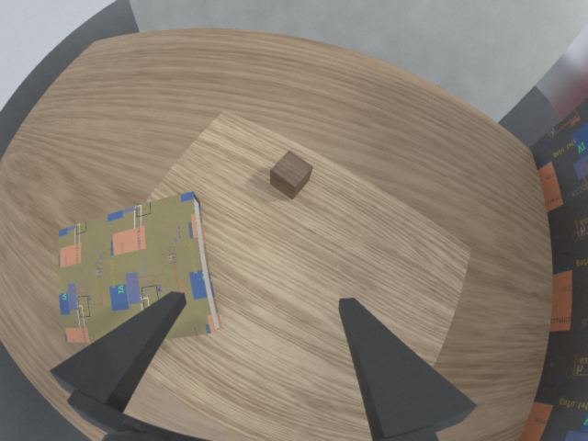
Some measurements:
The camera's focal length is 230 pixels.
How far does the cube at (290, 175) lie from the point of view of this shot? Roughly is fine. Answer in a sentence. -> The cube at (290, 175) sits about 207 mm away.
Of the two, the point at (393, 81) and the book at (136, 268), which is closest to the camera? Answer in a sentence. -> I'd say the book at (136, 268).
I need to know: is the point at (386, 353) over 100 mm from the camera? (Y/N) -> N.
